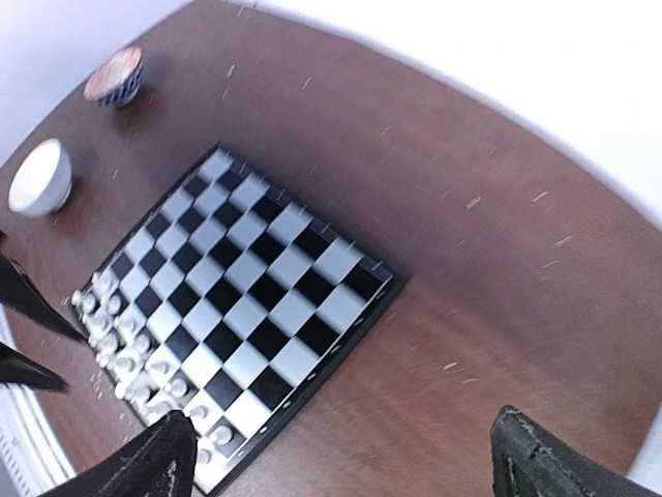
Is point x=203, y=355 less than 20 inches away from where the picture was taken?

Yes.

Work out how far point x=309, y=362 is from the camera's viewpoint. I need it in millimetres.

293 millimetres.

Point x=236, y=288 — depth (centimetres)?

32.7 centimetres.

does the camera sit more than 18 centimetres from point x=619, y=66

Yes.

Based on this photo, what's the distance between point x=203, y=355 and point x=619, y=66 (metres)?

0.534 metres.

